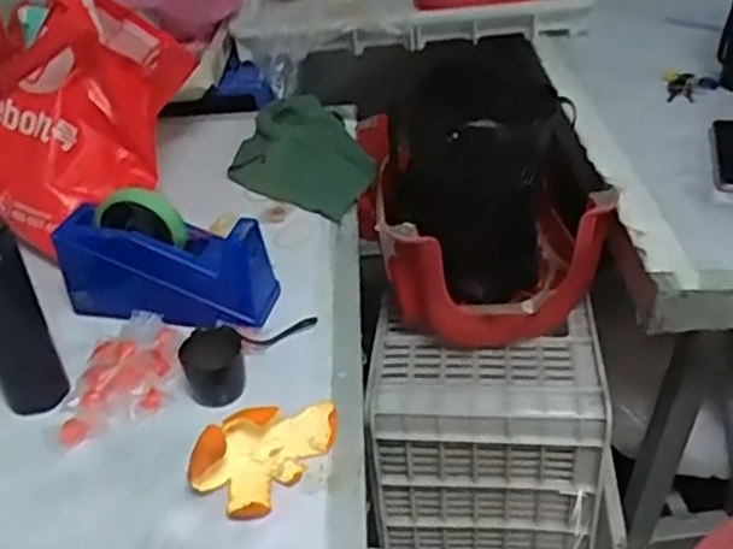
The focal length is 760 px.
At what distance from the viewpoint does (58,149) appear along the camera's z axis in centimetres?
82.3

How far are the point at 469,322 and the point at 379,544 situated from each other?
33.0cm

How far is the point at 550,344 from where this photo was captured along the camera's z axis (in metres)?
0.896

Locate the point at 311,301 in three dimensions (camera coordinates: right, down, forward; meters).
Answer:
(-0.054, 0.027, 0.752)

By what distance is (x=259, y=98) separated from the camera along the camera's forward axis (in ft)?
3.961

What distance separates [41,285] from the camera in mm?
817

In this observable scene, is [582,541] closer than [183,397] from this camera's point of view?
No

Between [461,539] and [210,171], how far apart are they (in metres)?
0.663

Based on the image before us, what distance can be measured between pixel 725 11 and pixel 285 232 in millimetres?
1003

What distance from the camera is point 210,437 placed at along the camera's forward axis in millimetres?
575

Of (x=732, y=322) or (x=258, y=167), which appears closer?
(x=732, y=322)

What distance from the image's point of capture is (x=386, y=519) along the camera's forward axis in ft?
3.161

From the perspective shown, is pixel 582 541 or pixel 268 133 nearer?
pixel 582 541

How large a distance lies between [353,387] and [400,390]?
0.662ft

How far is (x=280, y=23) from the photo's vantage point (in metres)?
1.246

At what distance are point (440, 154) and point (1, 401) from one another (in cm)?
53.3

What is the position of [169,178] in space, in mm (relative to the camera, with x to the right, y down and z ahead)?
(-316, -154, 1227)

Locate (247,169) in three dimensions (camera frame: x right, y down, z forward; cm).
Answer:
(-15.3, -13.6, 98.5)

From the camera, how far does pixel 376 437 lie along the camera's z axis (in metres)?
0.875

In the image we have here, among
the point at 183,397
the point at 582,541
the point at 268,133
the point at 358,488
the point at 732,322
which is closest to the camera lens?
the point at 358,488

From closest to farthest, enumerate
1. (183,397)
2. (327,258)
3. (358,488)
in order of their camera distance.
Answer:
(358,488) < (183,397) < (327,258)

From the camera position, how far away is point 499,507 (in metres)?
0.928

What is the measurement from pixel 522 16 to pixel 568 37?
0.330 ft
